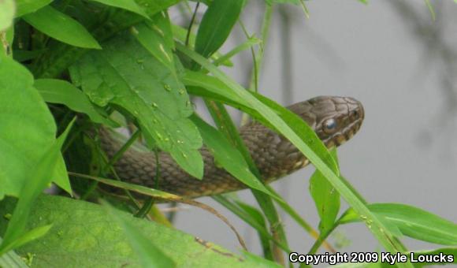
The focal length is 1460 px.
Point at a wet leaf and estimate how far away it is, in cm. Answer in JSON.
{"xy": [144, 98], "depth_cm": 68.1}
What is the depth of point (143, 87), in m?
0.685
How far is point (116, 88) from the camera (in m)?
0.684
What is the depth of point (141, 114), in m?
0.674
